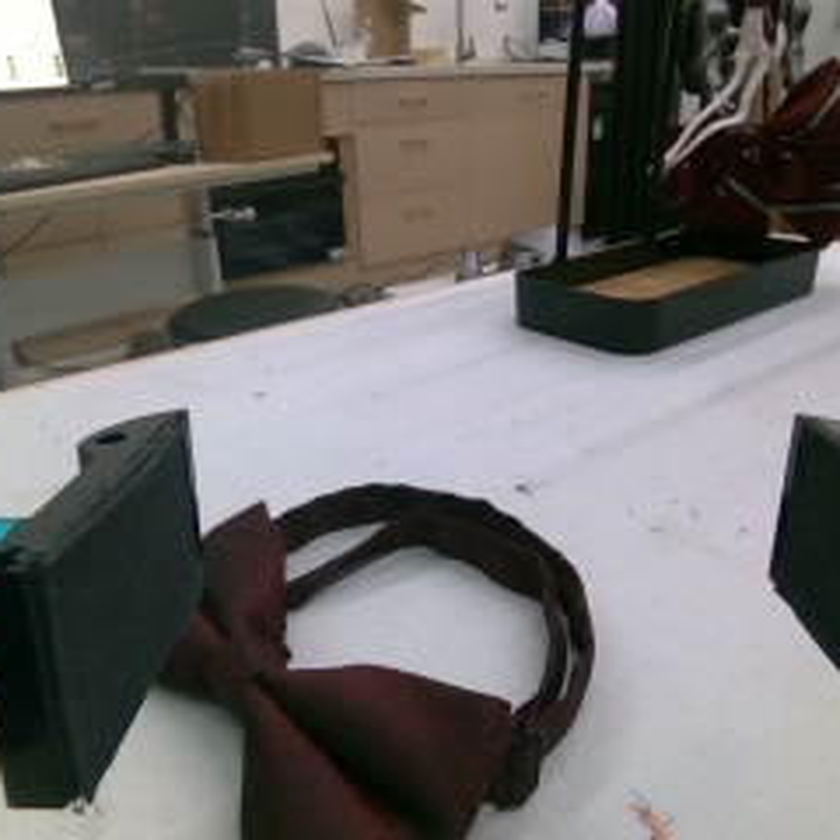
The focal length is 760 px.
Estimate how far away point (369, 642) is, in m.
0.203
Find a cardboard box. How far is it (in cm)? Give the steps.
Position in the image: (257, 106)
Edge pixels: (194, 115), (320, 115)
Size in pixels = 320 - 194 = 126 px
Actual size ≈ 27.2 cm
Depth = focal length · actual size / size in pixels = 760 · 27.2 / 126 = 164.1 cm
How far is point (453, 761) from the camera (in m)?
0.139
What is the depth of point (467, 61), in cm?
318.4
